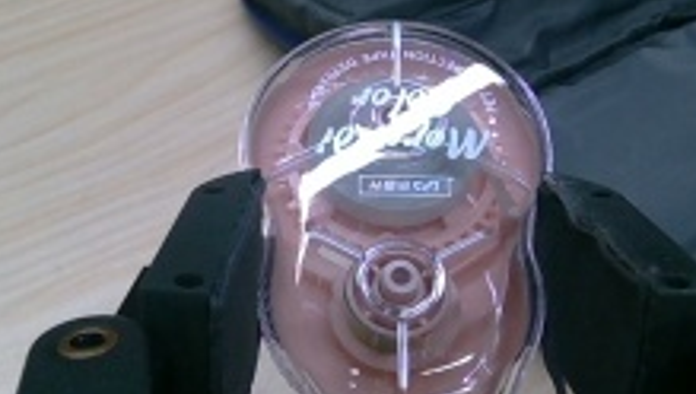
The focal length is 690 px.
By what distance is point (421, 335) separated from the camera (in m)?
0.088

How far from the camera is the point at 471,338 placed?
0.089m

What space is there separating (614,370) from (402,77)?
54 mm

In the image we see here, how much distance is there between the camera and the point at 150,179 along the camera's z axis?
0.230m

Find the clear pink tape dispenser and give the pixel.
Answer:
(395, 274)

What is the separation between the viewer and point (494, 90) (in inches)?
4.17

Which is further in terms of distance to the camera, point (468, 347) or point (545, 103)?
point (545, 103)

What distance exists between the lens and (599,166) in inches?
9.03

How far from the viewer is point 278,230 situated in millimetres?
97

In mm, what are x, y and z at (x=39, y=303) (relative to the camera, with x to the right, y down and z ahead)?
(-90, 31, 200)

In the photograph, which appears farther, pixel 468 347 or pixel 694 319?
pixel 468 347

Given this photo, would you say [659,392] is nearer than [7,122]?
Yes

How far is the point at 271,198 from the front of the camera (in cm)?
9.9

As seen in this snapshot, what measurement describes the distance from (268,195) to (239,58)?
181 millimetres

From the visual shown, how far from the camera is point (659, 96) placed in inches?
9.78

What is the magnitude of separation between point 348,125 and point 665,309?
0.052 m

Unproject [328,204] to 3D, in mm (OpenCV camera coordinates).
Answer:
(-3, 1, 97)
